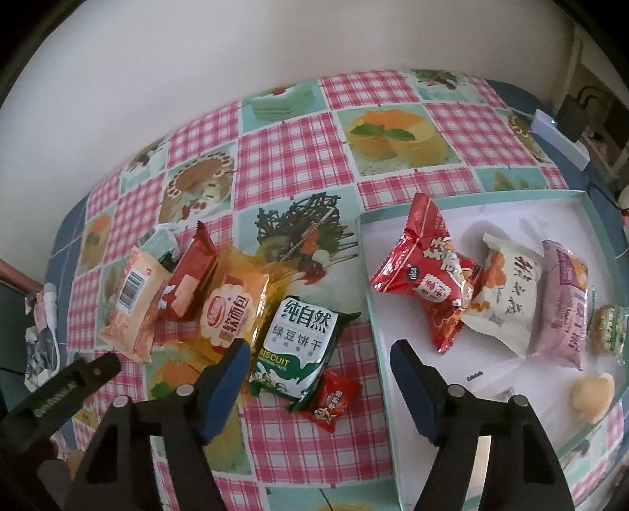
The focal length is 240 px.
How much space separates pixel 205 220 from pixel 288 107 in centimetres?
18.6

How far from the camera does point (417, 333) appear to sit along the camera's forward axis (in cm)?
15.8

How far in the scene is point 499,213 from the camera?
0.172 metres

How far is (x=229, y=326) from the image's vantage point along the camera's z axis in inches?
5.79

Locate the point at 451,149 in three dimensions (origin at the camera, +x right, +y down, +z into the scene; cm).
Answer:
(14.5, -14.0, 21.0)

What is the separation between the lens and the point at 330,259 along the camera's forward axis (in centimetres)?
19.3

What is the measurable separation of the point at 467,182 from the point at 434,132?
0.263 feet

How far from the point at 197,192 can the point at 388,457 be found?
324mm

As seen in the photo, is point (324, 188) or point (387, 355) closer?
point (387, 355)

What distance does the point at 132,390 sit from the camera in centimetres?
18.3

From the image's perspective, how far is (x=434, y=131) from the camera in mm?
222

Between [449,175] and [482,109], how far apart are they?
17.6 cm

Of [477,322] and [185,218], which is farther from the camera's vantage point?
[185,218]

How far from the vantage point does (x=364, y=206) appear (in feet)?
0.667

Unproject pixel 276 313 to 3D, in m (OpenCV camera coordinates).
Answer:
(-0.029, 0.025, 0.161)

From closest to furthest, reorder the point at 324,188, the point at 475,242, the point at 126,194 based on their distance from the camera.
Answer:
1. the point at 475,242
2. the point at 324,188
3. the point at 126,194

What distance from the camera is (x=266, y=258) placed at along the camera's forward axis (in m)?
0.203

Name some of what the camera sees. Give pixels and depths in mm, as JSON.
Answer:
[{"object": "small red packet", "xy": [328, 401], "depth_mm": 143}, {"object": "green biscuit packet", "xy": [299, 346], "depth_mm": 149}, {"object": "checked tablecloth", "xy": [291, 117], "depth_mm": 258}, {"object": "pale green tray", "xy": [465, 198], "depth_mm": 159}]
